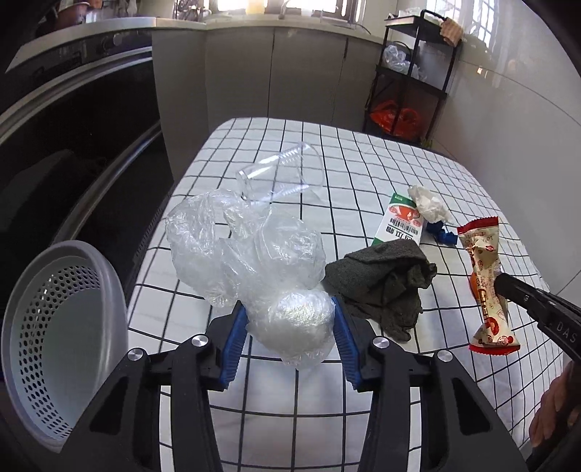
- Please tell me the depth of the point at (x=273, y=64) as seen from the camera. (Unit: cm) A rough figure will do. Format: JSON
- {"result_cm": 85}
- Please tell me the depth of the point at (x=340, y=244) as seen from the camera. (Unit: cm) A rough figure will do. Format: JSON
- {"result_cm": 25}
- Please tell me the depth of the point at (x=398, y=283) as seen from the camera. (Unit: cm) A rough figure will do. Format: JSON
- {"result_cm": 17}
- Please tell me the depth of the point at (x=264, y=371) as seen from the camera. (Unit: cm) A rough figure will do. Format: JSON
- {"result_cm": 15}
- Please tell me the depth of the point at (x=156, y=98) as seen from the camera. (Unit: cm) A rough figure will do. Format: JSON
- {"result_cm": 54}
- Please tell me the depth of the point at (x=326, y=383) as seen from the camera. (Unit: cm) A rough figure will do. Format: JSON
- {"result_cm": 15}
